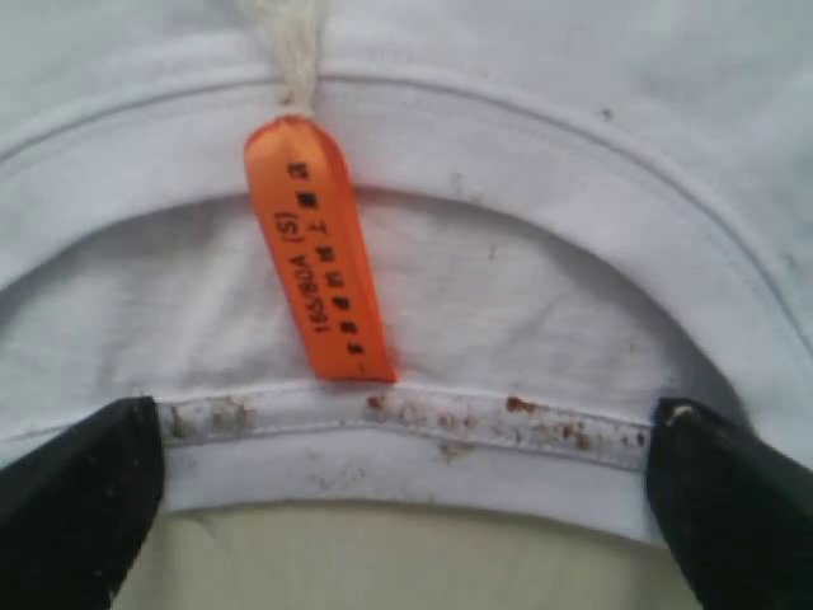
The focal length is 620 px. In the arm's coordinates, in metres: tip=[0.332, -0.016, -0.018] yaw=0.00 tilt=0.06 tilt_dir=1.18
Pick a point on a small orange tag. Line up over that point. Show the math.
Small orange tag: pixel (300, 189)
Spot straight below the gripper: (412, 443)
Error right in the image ≈ -0.016 m
Error up in the image ≈ 0.052 m
Image right, in the arm's axes = (cos(yaw), sin(yaw)) = (cos(0.00), sin(0.00)) = (1.000, 0.000)
Image up, in the arm's axes = (-sin(yaw), cos(yaw)) = (0.000, 1.000)
Move = error right · image right + error up · image up = -0.016 · (1.000, 0.000) + 0.052 · (0.000, 1.000) = (-0.016, 0.052) m
Goal = tip + move = (0.332, -0.016) + (-0.016, 0.052) = (0.316, 0.036) m
Distance to move = √((-0.016)² + 0.052²) = 0.054 m
Lined up before moving (within 0.02 m)? 0.054 ≥ 0.02, so no
